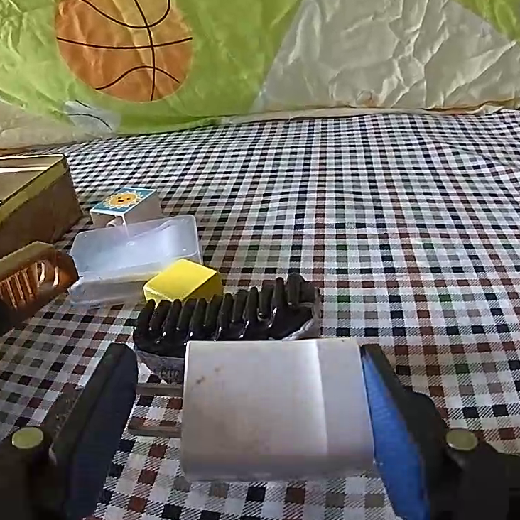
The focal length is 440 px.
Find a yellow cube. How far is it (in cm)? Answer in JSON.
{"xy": [187, 280], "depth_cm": 20.3}
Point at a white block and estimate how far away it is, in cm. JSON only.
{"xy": [266, 411], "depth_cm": 10.0}
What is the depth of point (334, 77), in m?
0.444
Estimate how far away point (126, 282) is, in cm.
22.8
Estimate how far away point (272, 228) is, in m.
0.291
